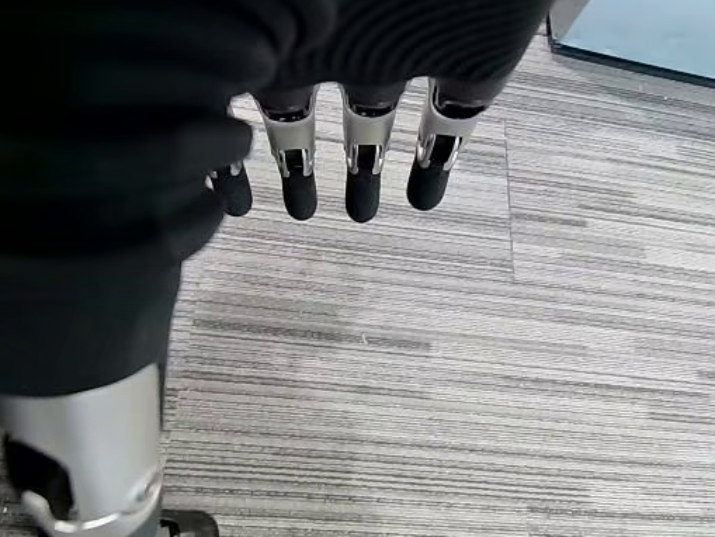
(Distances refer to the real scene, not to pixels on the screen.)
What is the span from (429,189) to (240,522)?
0.500 m

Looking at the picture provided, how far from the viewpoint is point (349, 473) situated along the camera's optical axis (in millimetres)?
553

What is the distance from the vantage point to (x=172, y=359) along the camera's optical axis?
0.565m

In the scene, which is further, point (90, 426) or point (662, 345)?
point (662, 345)

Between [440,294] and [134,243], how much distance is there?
625 mm

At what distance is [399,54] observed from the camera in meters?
0.081

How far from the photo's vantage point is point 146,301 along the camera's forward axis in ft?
0.227

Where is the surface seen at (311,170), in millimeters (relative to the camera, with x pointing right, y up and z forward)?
(-19, 39, 183)

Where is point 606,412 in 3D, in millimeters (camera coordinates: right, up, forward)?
(356, -209, 649)

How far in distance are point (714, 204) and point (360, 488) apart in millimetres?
770

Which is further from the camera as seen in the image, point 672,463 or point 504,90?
point 504,90

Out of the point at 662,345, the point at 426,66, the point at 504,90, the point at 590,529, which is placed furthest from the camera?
the point at 504,90

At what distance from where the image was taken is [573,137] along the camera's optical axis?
816 millimetres

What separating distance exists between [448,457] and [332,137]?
0.511m

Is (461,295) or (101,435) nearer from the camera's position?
(101,435)

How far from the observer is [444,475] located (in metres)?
0.574

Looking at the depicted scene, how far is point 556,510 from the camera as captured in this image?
1.922 ft

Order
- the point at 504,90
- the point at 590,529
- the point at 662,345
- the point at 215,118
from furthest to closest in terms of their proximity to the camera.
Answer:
the point at 504,90, the point at 662,345, the point at 590,529, the point at 215,118

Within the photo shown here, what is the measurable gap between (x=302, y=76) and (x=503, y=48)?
0.117ft

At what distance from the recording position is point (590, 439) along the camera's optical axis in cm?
63.1

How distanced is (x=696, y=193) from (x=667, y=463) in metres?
0.463

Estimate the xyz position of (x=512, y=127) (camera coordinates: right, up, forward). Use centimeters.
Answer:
(25.7, 23.4, 80.0)

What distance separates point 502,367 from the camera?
0.644m
